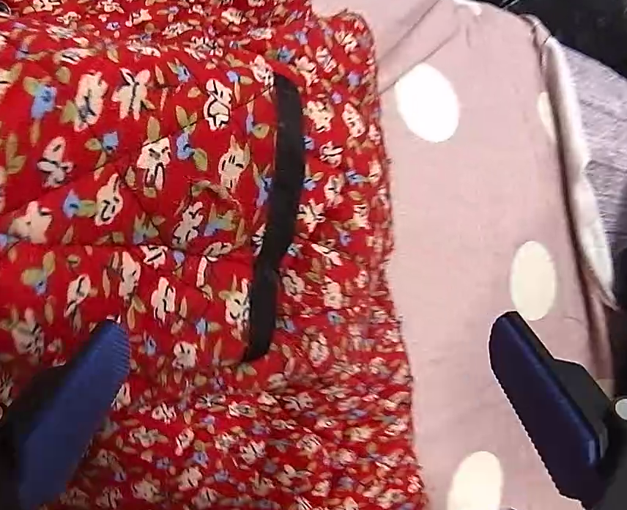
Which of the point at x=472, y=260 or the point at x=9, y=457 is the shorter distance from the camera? point at x=9, y=457
